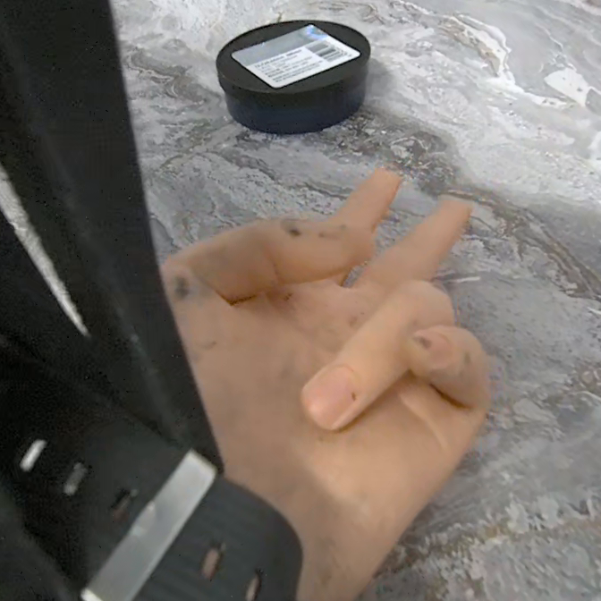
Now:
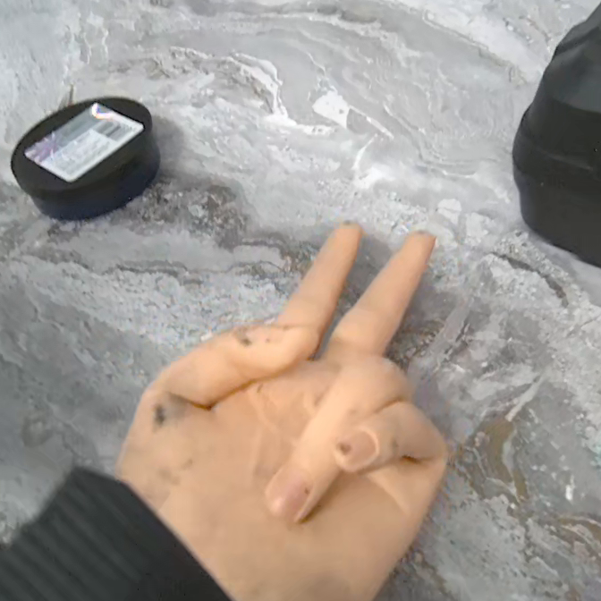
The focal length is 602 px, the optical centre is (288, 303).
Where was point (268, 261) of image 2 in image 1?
[478, 218]
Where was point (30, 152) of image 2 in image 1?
[237, 55]
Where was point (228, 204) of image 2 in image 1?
[436, 152]
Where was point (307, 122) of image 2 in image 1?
[537, 93]
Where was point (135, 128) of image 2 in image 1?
[350, 53]
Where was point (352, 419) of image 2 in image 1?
moved
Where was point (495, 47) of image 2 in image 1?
out of view
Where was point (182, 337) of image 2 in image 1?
hidden
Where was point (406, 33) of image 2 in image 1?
out of view
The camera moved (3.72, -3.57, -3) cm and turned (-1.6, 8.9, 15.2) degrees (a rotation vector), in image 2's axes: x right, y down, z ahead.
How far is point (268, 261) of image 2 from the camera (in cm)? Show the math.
In image 1: (478, 218)
Lens distortion: small
Corrected for the turn = (478, 218) rotated by (1.6, -8.9, -15.2) degrees = (351, 170)
Shift in y = 170 − 261 = -91 px
Pixels from centre = 170 − 303 = -133 px
Depth = (focal length × move down − pixels from centre × move ahead) / shift = (602 × (-3.57) − (-133) × (-3)) / (-91) = (-2149.14 − 399) / (-91) = -2548.14 / (-91) = 28.0 cm
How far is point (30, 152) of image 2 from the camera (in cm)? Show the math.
In image 1: (237, 55)
Lens distortion: small, but non-square pixels can throw off triangulation
Depth by eye ≈ 33.5 cm
